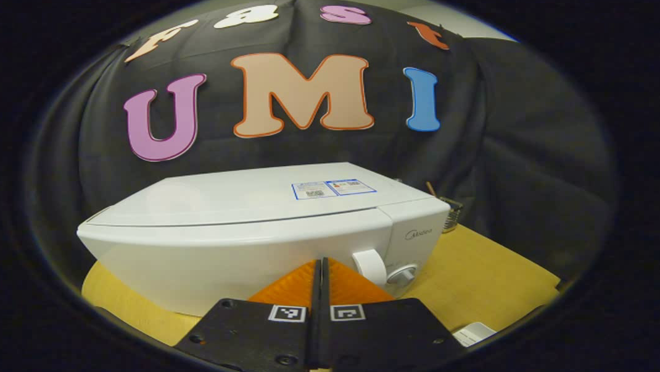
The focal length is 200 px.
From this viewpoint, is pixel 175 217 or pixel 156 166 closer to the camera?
pixel 175 217

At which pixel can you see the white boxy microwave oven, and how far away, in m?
(256, 235), 0.126 m

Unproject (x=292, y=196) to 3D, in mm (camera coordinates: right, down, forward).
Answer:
(-39, 13, 201)

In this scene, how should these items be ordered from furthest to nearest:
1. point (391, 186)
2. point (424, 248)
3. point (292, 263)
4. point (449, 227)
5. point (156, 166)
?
point (449, 227), point (156, 166), point (391, 186), point (424, 248), point (292, 263)

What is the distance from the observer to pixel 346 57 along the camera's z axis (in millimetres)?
446

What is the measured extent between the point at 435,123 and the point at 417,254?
579mm

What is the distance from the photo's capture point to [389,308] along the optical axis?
0.070 m

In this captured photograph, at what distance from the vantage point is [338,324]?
6.1 centimetres

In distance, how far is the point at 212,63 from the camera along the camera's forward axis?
34.3 centimetres

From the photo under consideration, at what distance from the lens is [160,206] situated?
0.159 metres

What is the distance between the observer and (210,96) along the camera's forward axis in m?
0.370

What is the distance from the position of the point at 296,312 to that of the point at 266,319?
0.014m

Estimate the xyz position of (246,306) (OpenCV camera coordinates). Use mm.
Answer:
(-37, 61, 67)

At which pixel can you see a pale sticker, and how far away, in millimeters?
(336, 185), 240 millimeters

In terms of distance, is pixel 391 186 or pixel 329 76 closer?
pixel 391 186

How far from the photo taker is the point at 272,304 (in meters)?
0.071

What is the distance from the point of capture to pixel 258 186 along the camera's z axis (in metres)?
0.242

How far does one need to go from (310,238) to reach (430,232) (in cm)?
13.3

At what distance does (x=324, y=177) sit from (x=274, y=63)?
377mm
